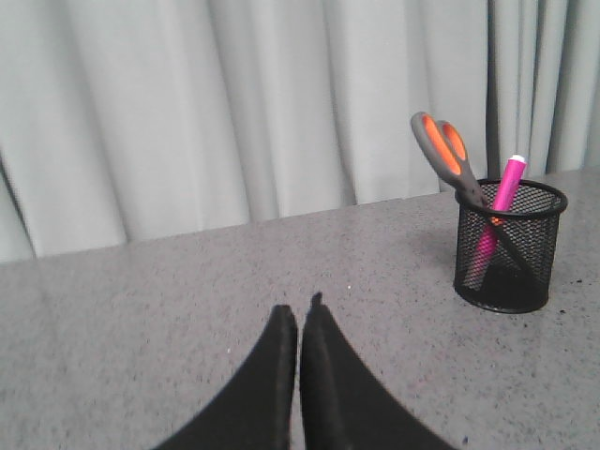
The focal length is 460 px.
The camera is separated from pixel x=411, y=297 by 439mm.
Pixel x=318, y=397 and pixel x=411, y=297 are 379mm apart.
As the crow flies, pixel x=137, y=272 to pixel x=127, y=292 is 41mm.
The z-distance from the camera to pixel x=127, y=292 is 480mm.
